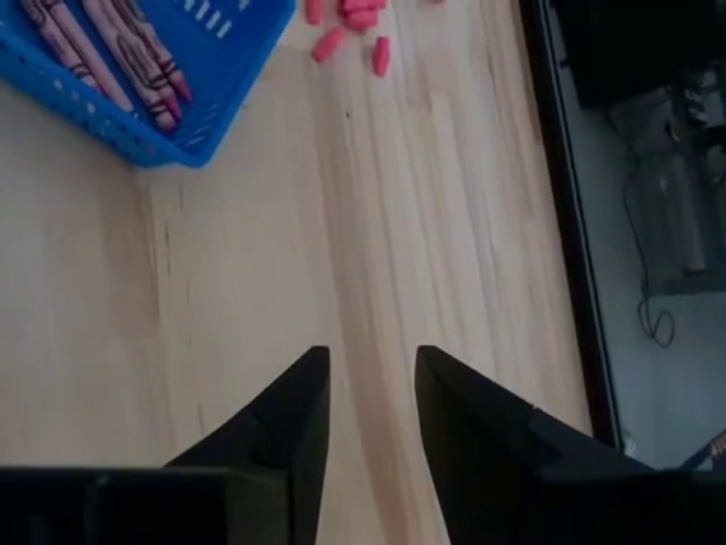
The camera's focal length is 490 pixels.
In the camera image, which side of the pink crayon at pixel [47, 28], right or left, is the one farther from the gripper? Answer: Left
Reading the camera's view from left to right, is the gripper reached before the pink crayon at pixel [47, 28]? Answer: No
If the image were rotated by two quarter turns, would the blue basket at pixel [220, 32] sit on the right or left? Answer: Right
